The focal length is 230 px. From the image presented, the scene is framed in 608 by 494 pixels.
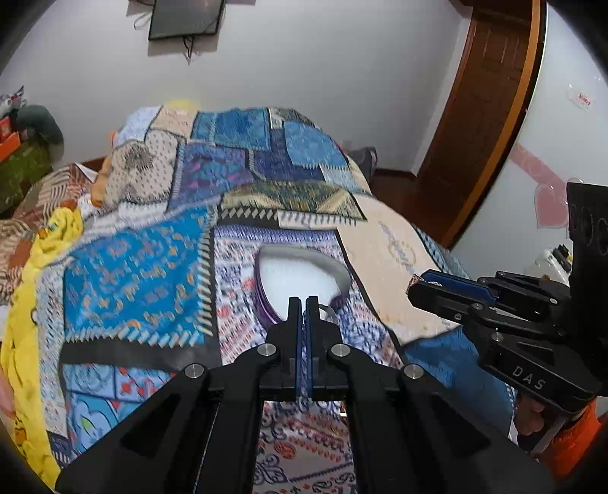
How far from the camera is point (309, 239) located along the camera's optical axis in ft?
1.030

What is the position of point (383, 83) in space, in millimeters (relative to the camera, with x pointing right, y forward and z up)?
(590, 1366, 1204)

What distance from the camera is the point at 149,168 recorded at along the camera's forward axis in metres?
0.461

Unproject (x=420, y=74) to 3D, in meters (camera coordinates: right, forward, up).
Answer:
(0.938, 1.345, 1.380)

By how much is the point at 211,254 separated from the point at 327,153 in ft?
1.966

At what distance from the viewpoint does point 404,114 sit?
1.618 m

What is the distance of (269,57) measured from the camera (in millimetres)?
1052

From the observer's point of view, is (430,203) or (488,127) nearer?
(488,127)

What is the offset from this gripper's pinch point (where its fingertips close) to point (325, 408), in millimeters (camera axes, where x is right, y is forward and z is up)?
(18, 27, -100)

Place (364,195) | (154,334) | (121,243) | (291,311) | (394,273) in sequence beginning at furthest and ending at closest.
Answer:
(364,195) → (394,273) → (121,243) → (154,334) → (291,311)

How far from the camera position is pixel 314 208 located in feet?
1.169

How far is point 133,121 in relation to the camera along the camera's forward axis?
1.613ft

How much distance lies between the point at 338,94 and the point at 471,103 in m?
1.142

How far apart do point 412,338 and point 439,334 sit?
5.5 cm

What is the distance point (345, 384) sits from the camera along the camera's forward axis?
0.067m

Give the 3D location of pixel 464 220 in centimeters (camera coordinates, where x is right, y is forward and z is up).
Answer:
(86.3, 104.5, 13.3)

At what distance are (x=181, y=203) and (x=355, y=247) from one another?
0.346 meters

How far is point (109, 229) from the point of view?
352 mm

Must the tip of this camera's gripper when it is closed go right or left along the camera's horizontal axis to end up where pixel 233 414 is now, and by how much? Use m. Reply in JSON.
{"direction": "left", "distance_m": 0.020}

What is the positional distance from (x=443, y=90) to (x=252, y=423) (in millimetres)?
2398

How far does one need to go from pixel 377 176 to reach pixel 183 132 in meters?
1.803

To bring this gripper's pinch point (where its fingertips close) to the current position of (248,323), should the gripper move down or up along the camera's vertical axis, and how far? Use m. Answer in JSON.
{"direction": "down", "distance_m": 0.040}

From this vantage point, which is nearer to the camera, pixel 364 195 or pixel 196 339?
pixel 196 339

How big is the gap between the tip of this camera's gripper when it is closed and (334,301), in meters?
0.094

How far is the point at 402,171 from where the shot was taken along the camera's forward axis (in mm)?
2110

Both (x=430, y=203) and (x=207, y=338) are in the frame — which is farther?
(x=430, y=203)

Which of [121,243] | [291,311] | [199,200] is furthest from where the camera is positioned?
[199,200]
